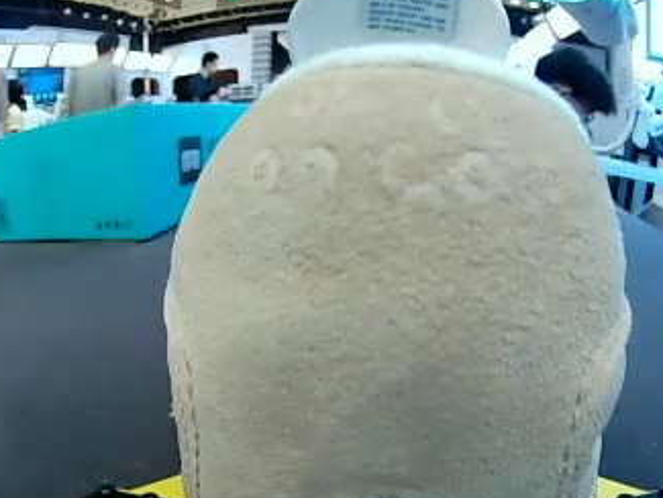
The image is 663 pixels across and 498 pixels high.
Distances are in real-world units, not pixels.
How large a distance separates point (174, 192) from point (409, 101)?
1.511 ft

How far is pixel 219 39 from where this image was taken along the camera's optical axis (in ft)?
22.154

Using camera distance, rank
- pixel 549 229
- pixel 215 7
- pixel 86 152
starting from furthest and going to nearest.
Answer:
pixel 215 7 → pixel 86 152 → pixel 549 229

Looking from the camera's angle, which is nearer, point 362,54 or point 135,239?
point 362,54

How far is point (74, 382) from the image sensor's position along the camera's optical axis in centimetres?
18.5

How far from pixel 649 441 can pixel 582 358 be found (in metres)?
0.144

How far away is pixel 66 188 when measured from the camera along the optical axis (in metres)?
0.422

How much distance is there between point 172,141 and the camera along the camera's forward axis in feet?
1.489

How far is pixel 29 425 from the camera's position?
0.151 m

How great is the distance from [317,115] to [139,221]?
0.413m

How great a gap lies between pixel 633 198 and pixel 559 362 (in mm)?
3490

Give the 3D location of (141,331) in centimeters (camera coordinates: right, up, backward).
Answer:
(-11.5, -4.6, -23.9)

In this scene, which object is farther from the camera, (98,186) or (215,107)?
(215,107)

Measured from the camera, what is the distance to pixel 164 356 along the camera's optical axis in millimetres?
212

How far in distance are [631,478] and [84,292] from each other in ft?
1.182

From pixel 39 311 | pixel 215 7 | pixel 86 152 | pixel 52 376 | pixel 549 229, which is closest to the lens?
pixel 549 229

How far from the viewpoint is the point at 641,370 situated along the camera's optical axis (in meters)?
0.183

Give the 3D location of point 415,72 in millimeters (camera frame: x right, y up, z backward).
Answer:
(10, 24, -53)

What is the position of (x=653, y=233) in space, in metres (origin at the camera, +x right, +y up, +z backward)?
(0.451, 0.037, -0.489)

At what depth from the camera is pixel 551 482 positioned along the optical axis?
1.85 inches

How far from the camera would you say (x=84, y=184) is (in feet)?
1.362

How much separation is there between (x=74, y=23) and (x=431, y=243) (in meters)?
8.601
